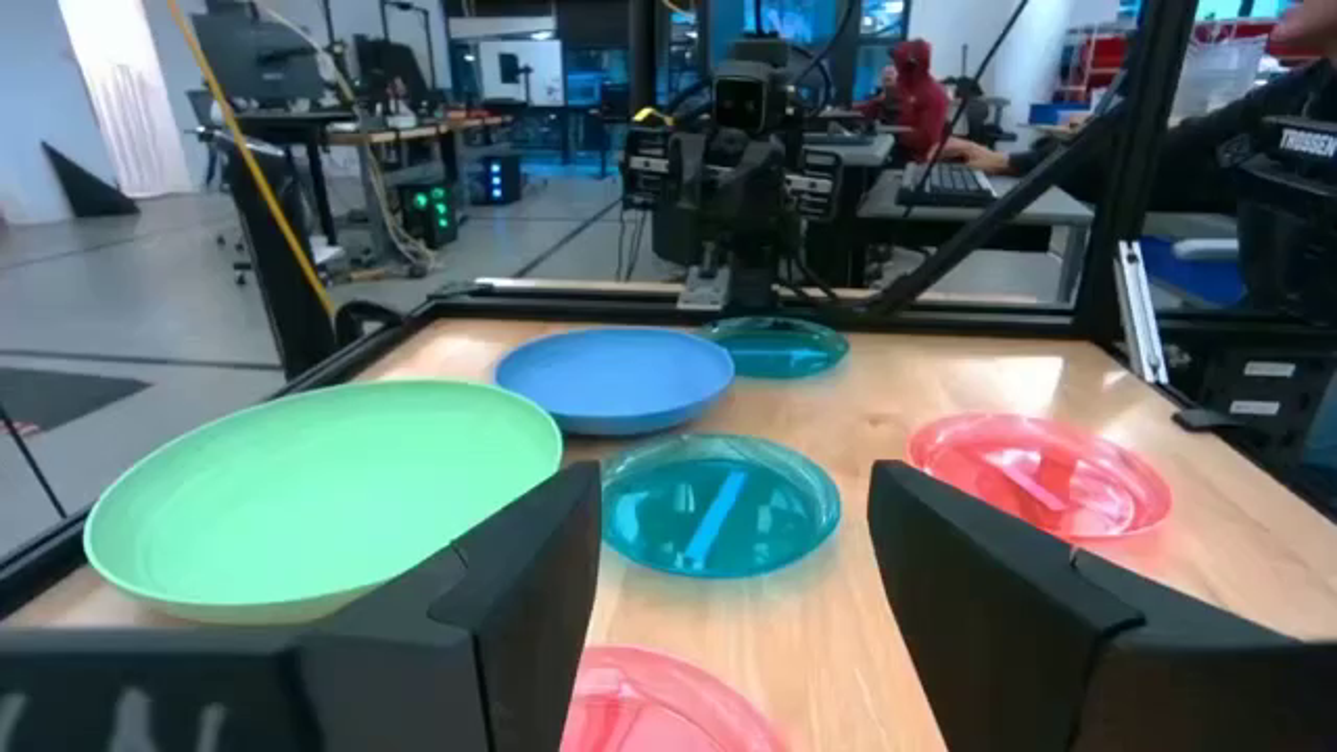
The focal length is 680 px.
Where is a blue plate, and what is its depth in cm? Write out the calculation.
Location: (623, 383)
Edge pixels: (496, 382), (730, 382)
Span in pixels = 730 - 496 = 234 px
True span ≈ 19.5 cm
Distance = focal length * true span / span in pixels = 680 * 19.5 / 234 = 56.7 cm
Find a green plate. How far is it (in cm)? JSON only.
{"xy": [308, 494], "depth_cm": 44.2}
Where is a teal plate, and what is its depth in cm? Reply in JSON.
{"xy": [721, 504], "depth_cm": 42.9}
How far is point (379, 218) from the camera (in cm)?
457.9
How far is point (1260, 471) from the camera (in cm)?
46.2
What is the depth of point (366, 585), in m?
0.31
